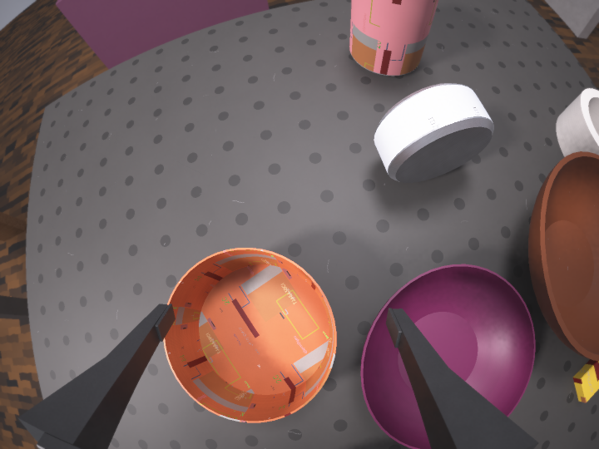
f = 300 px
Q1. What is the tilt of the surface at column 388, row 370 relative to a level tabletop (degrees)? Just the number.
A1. 32

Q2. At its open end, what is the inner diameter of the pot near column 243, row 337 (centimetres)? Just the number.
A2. 10

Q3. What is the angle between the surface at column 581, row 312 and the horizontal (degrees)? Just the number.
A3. 38

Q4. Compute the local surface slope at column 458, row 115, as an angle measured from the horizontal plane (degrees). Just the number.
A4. 4

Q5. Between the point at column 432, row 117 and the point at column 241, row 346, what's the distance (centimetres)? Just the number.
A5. 20

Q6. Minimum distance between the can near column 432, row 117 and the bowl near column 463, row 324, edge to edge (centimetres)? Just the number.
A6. 7

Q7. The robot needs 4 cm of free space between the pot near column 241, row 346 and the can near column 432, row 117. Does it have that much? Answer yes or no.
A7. yes

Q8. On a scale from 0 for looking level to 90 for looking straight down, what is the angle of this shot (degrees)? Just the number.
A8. 74

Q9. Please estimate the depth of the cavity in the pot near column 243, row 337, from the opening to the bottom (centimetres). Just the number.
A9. 5

